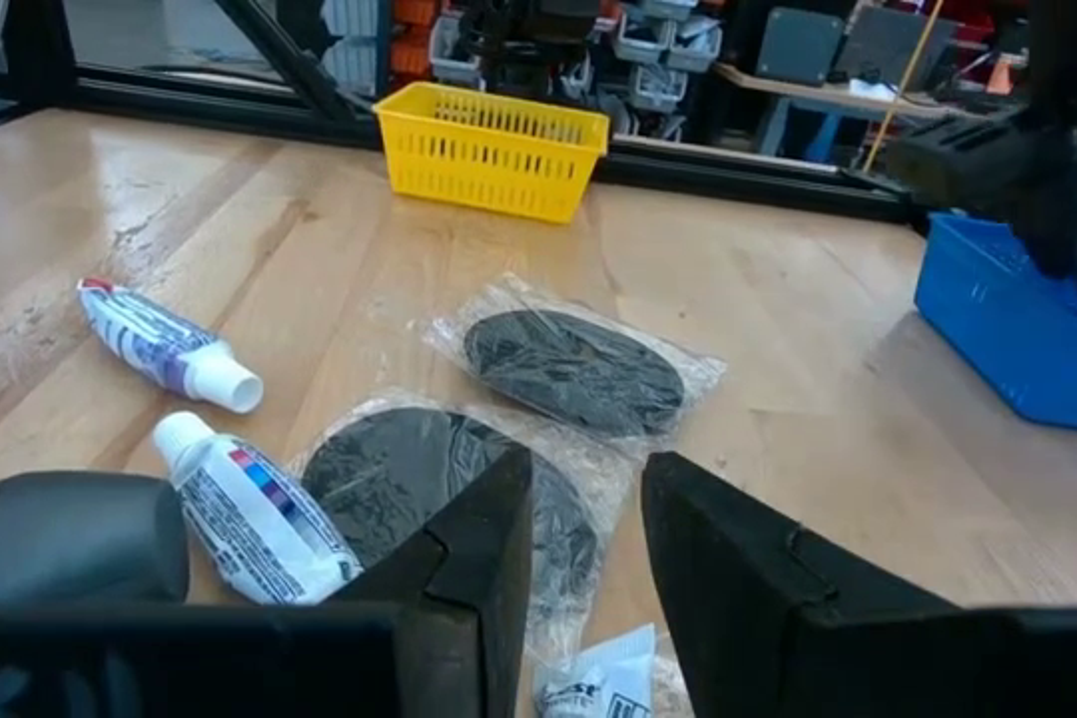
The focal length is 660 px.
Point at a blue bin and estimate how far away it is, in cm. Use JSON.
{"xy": [1070, 369], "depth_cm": 29.3}
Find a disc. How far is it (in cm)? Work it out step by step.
Pixel: (565, 365)
Edges: (470, 330), (676, 410)
Span in the image = √((676 - 470)² + (410 - 330)²) = 221 px
True span ≈ 9.7 cm
Distance from the camera = focal length × true span / span in the image = 660 × 9.7 / 221 = 29.0 cm
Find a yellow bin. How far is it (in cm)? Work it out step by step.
Pixel: (499, 152)
Edges: (381, 132), (591, 170)
Span in the image = √((591 - 381)² + (170 - 132)²) = 213 px
True span ≈ 13.7 cm
Distance from the camera = focal length × true span / span in the image = 660 × 13.7 / 213 = 42.5 cm
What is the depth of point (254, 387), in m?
0.234
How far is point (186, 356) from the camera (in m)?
0.233
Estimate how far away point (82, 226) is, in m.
0.344
